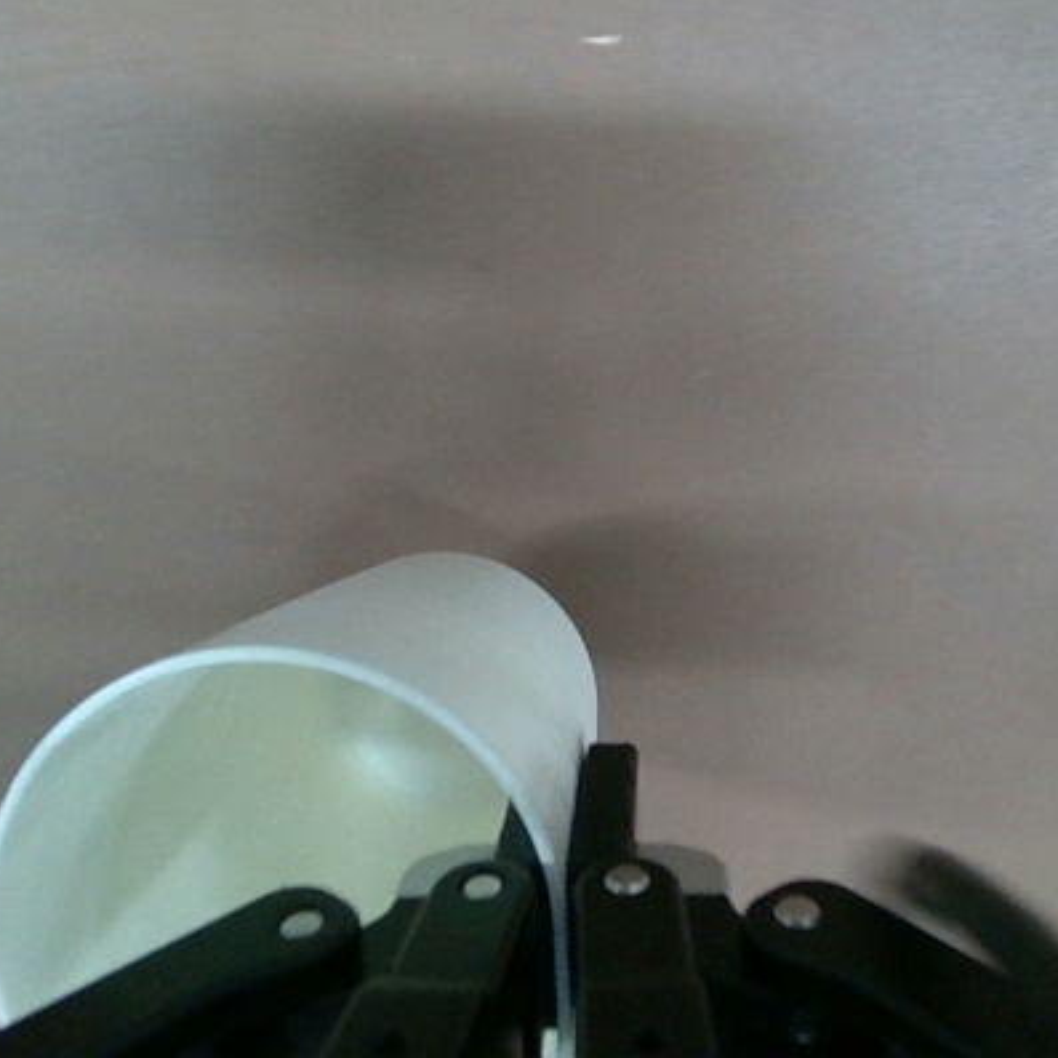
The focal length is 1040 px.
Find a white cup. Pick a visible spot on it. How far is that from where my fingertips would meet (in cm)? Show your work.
Where the fingertips would meet: at (578, 798), depth ≈ 16.4 cm
White cup: at (358, 731), depth ≈ 20.1 cm
Forward = object depth - fingertip depth = 20.1 - 16.4 = 3.7 cm
Right of the fingertips ≈ -4.5 cm
Down from the fingertips ≈ 0.1 cm
Total distance = √(forward² + right² + down²) = √(3.7² + (-4.5)² + 0.1²) = 5.8 cm
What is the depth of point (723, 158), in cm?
20.7
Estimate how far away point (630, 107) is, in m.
0.206
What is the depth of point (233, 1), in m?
0.207
